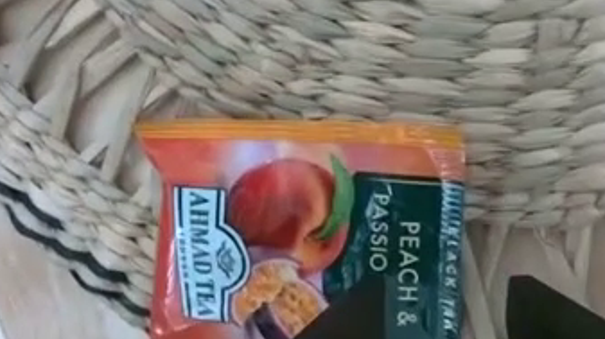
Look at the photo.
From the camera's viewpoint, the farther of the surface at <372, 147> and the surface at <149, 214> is the surface at <149, 214>.
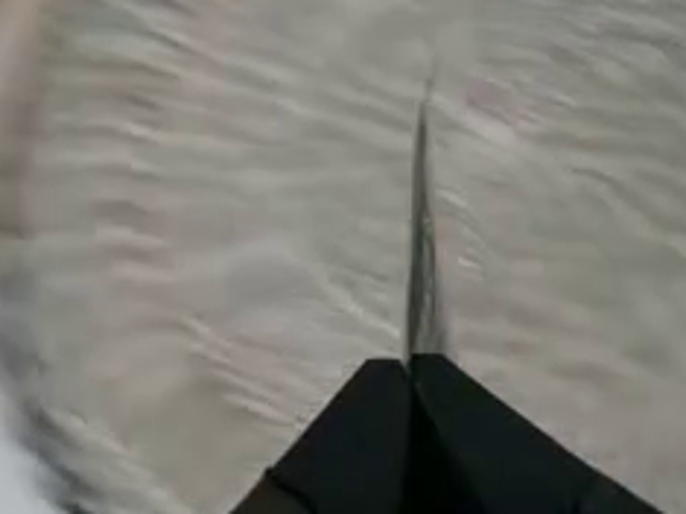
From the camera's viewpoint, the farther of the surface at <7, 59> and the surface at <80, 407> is the surface at <7, 59>.
